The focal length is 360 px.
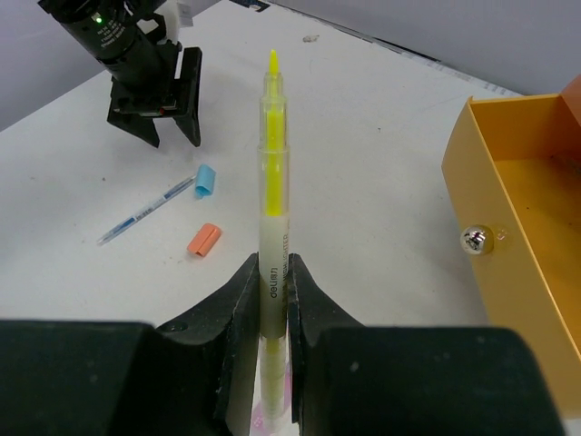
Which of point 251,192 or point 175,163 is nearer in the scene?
point 251,192

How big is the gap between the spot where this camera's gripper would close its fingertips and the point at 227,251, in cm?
29.2

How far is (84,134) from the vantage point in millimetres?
577

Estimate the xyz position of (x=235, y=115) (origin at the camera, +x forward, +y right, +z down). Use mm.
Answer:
(562, -87, -170)

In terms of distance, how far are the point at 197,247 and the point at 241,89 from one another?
1.013ft

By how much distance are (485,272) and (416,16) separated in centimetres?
50.4

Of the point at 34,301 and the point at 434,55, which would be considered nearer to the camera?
the point at 34,301

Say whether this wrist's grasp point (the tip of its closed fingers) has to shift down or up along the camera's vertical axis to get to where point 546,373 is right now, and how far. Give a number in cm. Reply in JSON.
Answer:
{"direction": "down", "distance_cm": 6.9}

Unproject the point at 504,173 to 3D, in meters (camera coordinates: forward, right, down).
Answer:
(0.330, 0.200, -0.047)

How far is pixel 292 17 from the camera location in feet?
2.305

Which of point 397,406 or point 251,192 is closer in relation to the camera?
point 397,406

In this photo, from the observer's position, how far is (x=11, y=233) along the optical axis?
482mm

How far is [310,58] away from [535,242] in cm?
48.2

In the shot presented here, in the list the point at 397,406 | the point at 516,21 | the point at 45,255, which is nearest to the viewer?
the point at 397,406

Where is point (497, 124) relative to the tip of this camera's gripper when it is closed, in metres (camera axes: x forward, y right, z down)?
(0.151, 0.183, -0.100)

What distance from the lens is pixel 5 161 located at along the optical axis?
56.4 centimetres

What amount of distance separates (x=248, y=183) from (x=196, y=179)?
0.069 m

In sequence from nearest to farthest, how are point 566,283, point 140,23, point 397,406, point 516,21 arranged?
point 397,406 → point 566,283 → point 140,23 → point 516,21

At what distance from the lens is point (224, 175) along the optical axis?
497 mm

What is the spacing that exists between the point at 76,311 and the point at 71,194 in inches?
7.37

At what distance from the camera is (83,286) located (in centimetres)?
42.7

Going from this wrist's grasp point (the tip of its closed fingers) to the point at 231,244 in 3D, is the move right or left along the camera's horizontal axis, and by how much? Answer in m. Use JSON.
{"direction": "left", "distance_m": 0.067}

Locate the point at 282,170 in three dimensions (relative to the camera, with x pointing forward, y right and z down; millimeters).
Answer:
(106, -2, -16)

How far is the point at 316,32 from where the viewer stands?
66.6 centimetres

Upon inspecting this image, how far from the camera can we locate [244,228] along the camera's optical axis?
447mm

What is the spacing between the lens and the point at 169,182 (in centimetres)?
50.2

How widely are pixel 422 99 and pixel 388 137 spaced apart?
9.8 cm
